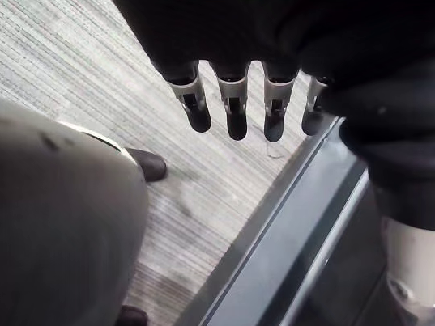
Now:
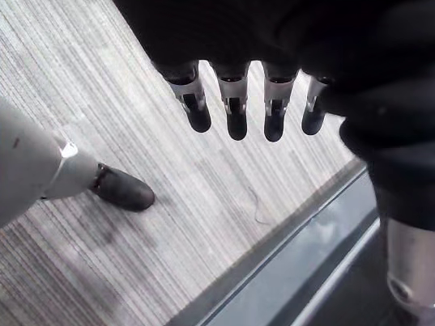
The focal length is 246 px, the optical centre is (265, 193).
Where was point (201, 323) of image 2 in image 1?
[243, 260]
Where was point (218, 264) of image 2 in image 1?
[245, 206]
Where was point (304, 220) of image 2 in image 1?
[318, 142]
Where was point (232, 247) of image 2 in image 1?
[254, 188]
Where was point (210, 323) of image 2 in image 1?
[251, 257]
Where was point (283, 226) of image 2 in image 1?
[298, 155]
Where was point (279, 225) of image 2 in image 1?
[293, 154]
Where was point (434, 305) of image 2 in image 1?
on the gripper
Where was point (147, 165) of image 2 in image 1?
[147, 133]
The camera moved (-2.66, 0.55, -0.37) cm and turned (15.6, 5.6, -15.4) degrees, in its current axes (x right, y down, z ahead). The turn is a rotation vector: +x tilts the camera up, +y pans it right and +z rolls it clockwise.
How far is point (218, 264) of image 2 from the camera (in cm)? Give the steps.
Match in image 1: (245, 206)
Lens distortion: small
With the camera's turn undone = (245, 206) rotated by (-15.6, -5.6, 15.4) degrees = (207, 266)
Disparity in x = 207 - 218 = -11 px
Pixels from centre = 207 - 265 = -58 px
Depth = (focal length * move right - pixels from centre * move ahead) / disparity = (246 * (-2.66) - (-58) * (-0.37)) / (-11) = (-654.36 - 21.46) / (-11) = -675.82 / (-11) = 61.4 cm
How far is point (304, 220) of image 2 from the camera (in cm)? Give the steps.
Match in image 1: (318, 142)
Lens distortion: small
With the camera's turn undone = (318, 142) rotated by (-15.6, -5.6, 15.4) degrees = (295, 221)
Disparity in x = 295 - 304 = -9 px, too small to triangulate
Depth by eye ~ 58.9 cm
